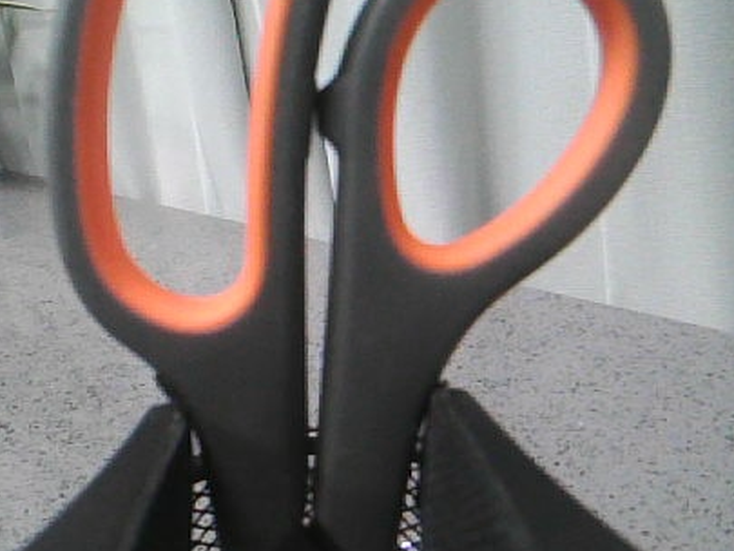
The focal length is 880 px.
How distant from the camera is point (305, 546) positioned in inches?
4.40

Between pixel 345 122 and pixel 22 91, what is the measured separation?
0.833 metres

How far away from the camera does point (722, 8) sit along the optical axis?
381 millimetres

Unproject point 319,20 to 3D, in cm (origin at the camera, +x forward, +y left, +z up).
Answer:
(9.2, 0.5, 2.7)

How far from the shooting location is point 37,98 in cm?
82.6

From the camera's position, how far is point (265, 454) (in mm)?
105

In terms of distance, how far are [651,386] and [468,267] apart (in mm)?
309

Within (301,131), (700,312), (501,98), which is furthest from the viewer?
(501,98)

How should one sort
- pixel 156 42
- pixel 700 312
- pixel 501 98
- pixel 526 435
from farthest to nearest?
pixel 156 42, pixel 501 98, pixel 700 312, pixel 526 435

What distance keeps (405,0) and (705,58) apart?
0.335m

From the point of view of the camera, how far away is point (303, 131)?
0.095m

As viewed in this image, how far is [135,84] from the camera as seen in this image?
73.5cm

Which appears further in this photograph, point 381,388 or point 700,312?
point 700,312

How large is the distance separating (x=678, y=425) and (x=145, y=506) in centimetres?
30.8

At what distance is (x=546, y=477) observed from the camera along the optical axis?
92 millimetres

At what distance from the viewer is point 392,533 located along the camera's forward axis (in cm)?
11.1

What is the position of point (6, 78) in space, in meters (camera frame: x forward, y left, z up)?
(0.856, 0.359, 0.195)

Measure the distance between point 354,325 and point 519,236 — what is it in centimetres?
2.1

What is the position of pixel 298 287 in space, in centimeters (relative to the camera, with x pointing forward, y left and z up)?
(10.0, 0.8, -0.1)

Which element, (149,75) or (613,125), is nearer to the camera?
(613,125)

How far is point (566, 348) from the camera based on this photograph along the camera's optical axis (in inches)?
16.75

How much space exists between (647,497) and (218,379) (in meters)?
0.251
